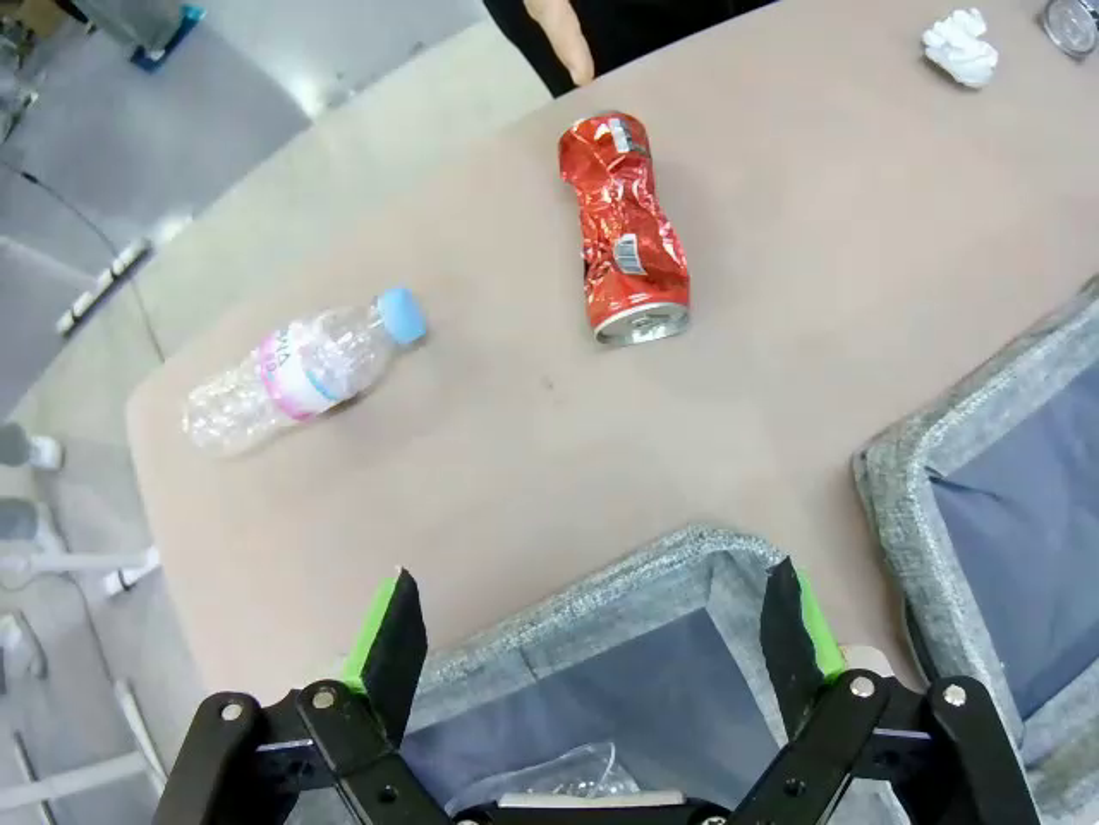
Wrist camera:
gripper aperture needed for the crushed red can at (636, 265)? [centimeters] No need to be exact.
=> 5cm
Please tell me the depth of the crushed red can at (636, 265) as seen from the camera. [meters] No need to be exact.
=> 0.31m
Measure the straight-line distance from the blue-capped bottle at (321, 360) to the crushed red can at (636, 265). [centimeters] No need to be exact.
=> 18cm
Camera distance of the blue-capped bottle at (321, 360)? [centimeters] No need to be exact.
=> 33cm
